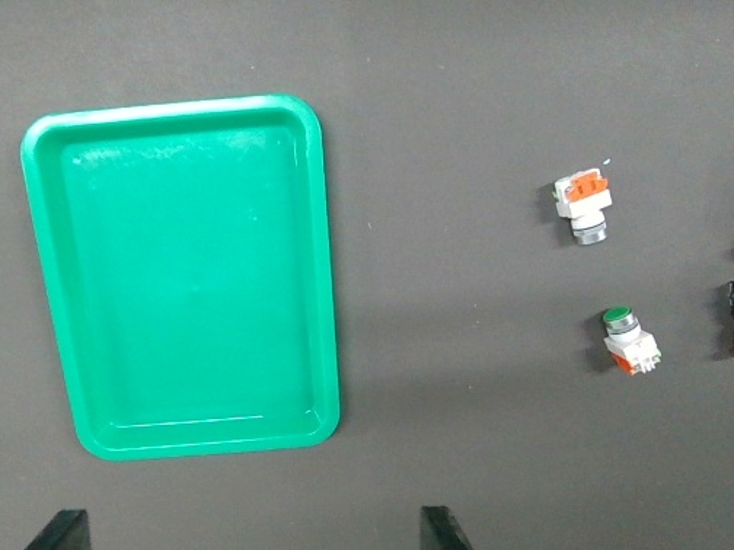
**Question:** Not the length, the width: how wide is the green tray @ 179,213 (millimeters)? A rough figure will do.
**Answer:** 264 mm

